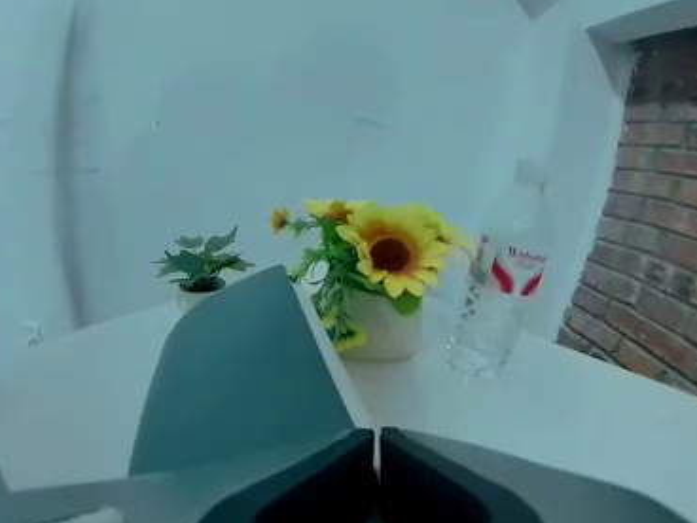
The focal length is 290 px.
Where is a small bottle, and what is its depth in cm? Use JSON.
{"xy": [518, 232], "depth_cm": 23.1}
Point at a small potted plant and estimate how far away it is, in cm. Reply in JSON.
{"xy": [201, 258], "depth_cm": 28.5}
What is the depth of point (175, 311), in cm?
31.0
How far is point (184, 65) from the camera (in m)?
0.482
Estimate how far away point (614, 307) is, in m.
0.541
